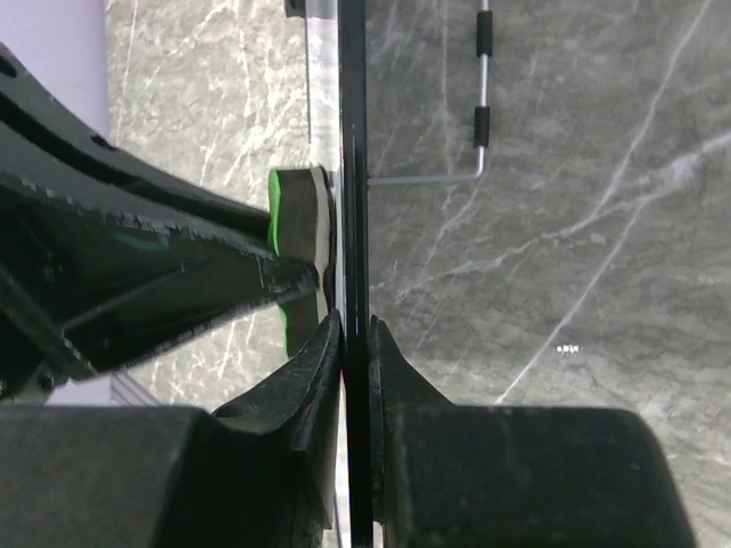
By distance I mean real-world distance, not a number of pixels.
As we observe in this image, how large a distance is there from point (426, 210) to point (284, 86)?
0.640 ft

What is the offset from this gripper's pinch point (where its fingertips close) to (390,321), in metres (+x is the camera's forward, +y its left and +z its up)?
(0.233, -0.018, -0.024)

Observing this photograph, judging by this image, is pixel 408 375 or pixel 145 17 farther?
pixel 145 17

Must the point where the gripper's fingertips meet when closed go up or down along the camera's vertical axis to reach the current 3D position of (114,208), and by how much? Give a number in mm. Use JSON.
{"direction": "up", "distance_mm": 37}

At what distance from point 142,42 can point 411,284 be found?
503 millimetres

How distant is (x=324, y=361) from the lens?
0.103 meters

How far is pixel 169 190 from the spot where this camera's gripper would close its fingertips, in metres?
0.079

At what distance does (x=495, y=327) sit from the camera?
0.322 m

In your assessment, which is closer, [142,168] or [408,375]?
[408,375]

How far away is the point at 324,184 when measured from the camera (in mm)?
151

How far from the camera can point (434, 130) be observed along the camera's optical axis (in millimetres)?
330

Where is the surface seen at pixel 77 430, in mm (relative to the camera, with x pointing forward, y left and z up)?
(33, 22, -12)

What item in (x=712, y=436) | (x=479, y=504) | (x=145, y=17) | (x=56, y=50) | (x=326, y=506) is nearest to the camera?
(x=479, y=504)

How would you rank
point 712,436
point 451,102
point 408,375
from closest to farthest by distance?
1. point 408,375
2. point 712,436
3. point 451,102

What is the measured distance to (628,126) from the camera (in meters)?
0.252

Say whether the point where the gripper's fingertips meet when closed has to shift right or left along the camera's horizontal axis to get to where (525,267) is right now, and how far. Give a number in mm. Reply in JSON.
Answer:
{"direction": "right", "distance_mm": 107}

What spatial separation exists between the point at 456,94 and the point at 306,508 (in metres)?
0.305

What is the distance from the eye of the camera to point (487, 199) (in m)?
0.312

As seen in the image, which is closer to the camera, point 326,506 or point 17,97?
point 326,506

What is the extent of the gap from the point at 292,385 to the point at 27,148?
4.17 inches

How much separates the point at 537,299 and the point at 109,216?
0.254 metres

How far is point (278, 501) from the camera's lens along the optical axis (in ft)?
0.171

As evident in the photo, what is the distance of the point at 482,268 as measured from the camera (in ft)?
1.056

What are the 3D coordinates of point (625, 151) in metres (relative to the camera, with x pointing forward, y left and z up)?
(0.255, -0.144, 0.069)

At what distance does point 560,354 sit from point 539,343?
0.048 feet

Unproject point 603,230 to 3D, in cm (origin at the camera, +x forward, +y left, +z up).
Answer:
(26.8, -13.7, 2.5)

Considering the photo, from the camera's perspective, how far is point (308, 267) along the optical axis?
0.153 meters
